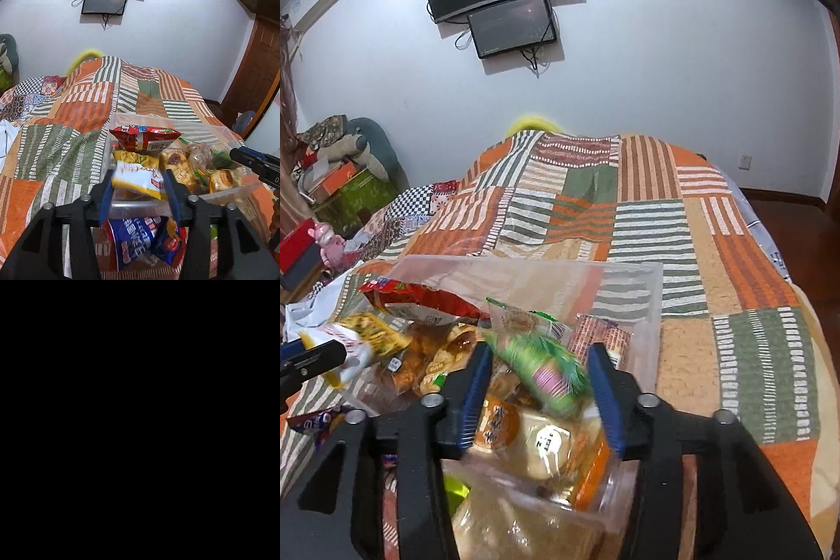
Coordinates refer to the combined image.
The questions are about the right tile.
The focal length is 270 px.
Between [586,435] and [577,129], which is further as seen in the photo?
[577,129]

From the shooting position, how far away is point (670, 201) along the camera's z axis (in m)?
0.43

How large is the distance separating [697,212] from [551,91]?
1.14 meters

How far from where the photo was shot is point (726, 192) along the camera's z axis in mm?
403

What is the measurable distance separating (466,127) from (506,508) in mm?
1590

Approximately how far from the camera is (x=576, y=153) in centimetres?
56.4

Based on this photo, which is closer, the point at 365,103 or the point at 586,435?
the point at 586,435

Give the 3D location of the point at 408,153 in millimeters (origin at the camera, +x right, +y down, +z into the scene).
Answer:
(-935, -813, 1344)

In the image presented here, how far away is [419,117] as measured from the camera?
1.19m

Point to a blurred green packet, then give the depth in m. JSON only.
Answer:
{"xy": [550, 370], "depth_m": 0.133}

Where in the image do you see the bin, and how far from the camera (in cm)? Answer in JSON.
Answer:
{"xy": [632, 276], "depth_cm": 18.5}

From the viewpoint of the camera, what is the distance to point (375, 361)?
15.7 centimetres

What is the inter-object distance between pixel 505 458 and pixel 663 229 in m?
0.37

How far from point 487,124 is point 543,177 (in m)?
1.05

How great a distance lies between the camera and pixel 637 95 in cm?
108.2

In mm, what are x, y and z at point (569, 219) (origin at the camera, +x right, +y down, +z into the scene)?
(19, -107, 466)

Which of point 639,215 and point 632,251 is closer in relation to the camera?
point 632,251

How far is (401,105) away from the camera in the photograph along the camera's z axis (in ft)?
3.67

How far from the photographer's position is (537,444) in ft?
0.37
